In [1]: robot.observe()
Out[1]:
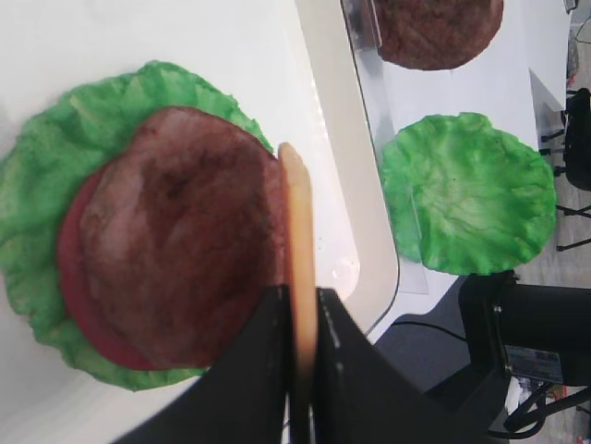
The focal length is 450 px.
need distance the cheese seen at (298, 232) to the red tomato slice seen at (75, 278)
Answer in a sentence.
The distance separating the cheese seen at (298, 232) and the red tomato slice seen at (75, 278) is roughly 7.8 cm.
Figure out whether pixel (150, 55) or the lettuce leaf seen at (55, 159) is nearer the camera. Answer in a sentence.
Of the lettuce leaf seen at (55, 159) and pixel (150, 55), the one in front from the camera's view is the lettuce leaf seen at (55, 159).
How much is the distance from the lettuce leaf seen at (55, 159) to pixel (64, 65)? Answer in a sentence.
The actual distance between the lettuce leaf seen at (55, 159) and pixel (64, 65) is close to 4.4 cm.
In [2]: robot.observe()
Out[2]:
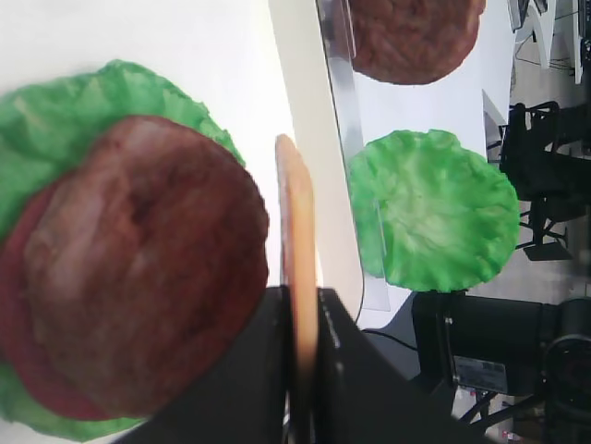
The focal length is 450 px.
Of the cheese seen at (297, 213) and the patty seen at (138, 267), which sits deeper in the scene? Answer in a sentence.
Checking the cheese seen at (297, 213) against the patty seen at (138, 267), the farther from the camera turns out to be the patty.
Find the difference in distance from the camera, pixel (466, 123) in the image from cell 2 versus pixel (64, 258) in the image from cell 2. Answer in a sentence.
Pixel (466, 123) in the image from cell 2 is farther from the camera than pixel (64, 258) in the image from cell 2 by 45.7 cm.
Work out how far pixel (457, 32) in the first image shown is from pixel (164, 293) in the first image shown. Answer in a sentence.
As the crow flies, pixel (457, 32) in the first image shown to pixel (164, 293) in the first image shown is 22.2 cm.
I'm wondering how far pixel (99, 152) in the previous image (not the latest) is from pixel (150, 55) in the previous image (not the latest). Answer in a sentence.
Measured in 3D, the distance from pixel (150, 55) in the previous image (not the latest) to pixel (99, 152) in the previous image (not the latest) is 6.0 cm.
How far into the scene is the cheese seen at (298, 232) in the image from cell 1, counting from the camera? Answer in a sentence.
The cheese seen at (298, 232) in the image from cell 1 sits 9.7 cm from the camera.
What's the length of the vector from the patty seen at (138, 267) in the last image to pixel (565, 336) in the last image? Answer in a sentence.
Going straight from the patty seen at (138, 267) in the last image to pixel (565, 336) in the last image covers 41.3 cm.
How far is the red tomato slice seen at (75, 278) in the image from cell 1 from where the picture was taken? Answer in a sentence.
From where the picture was taken, the red tomato slice seen at (75, 278) in the image from cell 1 is about 13.6 cm away.
